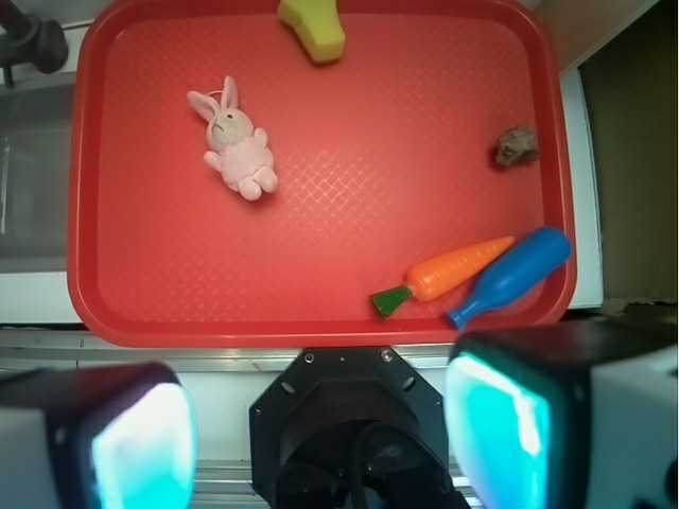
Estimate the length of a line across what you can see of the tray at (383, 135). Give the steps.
Physical size ≈ 41.1 cm
Edges: (71, 173), (569, 173)
Size in the image = 569 − 71 = 498 px
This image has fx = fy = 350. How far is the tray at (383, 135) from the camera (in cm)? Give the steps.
Depth = focal length × physical size / size in the image = 350 × 41.1 / 498 = 28.9 cm
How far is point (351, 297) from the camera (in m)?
0.283
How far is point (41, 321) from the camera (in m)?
0.288
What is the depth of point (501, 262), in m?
0.272
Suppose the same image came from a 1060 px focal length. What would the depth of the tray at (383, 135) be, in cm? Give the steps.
Depth = focal length × physical size / size in the image = 1060 × 41.1 / 498 = 87.5 cm
